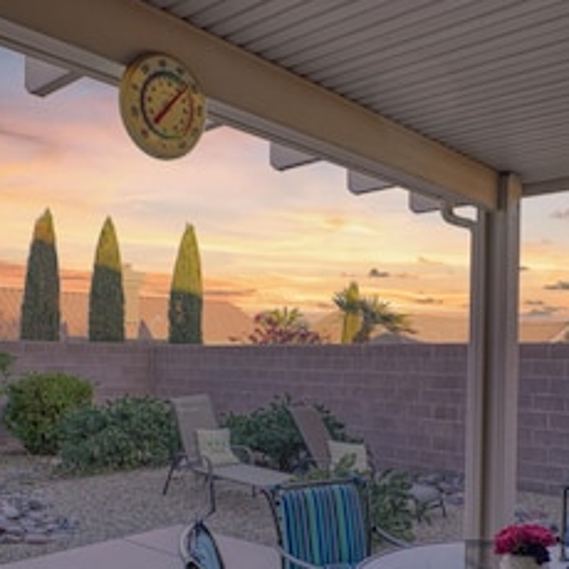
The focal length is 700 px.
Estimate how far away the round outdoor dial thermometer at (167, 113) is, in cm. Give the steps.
Endpoints: (162, 53), (162, 161)
Physical size ~ 36.9 cm
Size in pixels = 161 - 53 = 108 px
Depth = focal length * physical size / size in pixels = 700 * 36.9 / 108 = 239.2 cm
